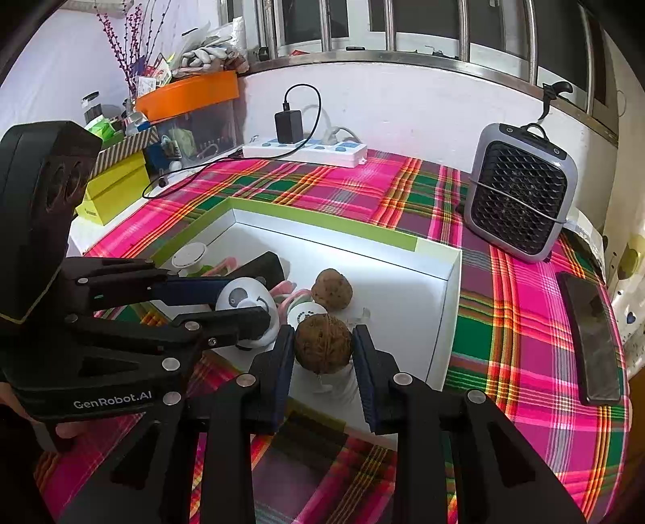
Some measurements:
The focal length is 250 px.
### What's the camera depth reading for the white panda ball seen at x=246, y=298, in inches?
approx. 5.7 in

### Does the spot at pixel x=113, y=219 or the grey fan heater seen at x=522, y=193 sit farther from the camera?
the spot at pixel x=113, y=219

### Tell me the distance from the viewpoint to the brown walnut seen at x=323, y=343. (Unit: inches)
approx. 4.2 in

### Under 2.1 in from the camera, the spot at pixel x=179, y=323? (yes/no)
no

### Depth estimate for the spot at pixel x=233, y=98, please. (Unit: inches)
approx. 18.3 in

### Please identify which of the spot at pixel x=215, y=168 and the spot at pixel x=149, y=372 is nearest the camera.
the spot at pixel x=149, y=372

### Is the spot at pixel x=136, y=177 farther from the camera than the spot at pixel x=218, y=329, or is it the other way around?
the spot at pixel x=136, y=177

